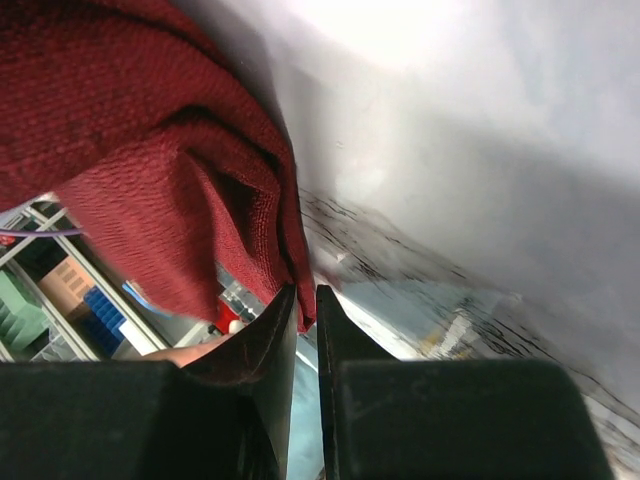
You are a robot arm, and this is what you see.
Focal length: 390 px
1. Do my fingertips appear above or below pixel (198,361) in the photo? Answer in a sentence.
The fingertips appear above pixel (198,361) in the photo.
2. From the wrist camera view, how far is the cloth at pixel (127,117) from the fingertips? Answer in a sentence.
The gap between the jaw tips and the cloth at pixel (127,117) is about 10.0 centimeters.
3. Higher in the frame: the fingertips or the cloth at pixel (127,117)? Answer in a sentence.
In the frame, the cloth at pixel (127,117) appears higher than the fingertips.
